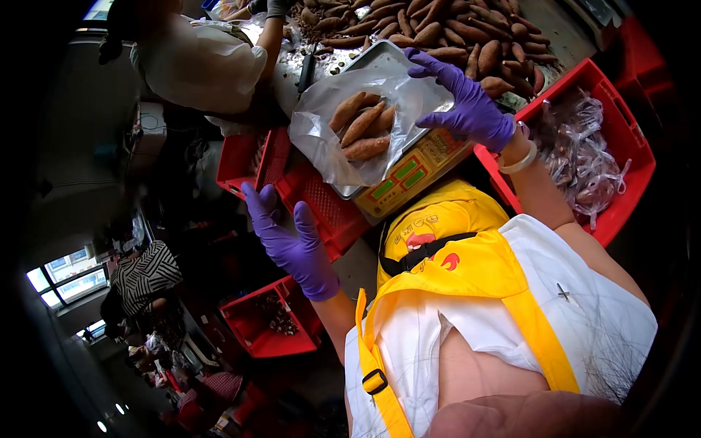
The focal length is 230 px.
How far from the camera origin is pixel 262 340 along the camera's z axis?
135.4 cm

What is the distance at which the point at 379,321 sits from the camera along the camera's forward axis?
228 mm

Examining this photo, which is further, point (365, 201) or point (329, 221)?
point (329, 221)

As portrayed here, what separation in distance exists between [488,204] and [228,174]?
1.675 m

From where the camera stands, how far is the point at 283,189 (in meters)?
0.917

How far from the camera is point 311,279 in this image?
0.275 metres

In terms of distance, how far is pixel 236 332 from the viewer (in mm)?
1249

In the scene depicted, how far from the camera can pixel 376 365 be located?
18.3cm

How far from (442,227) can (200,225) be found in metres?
2.012

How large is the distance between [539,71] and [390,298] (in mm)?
714

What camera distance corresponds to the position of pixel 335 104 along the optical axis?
1.441 ft

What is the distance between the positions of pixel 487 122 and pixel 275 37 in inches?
22.49

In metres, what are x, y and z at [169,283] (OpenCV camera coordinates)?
(-1.159, 0.388, 0.929)

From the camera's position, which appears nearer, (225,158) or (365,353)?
(365,353)

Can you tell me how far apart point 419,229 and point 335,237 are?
58.5 centimetres

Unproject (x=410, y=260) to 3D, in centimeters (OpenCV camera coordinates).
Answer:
(7.5, 6.5, 34.1)

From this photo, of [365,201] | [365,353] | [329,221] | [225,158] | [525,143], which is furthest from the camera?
[225,158]

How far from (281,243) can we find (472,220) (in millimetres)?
293

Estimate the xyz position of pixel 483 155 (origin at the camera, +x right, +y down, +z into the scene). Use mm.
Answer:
(283, -150, 459)

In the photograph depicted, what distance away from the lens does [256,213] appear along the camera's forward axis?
0.831 ft

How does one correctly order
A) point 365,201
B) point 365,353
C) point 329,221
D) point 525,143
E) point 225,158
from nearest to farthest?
point 365,353 → point 525,143 → point 365,201 → point 329,221 → point 225,158

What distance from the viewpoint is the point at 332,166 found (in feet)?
1.014

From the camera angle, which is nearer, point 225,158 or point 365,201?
point 365,201
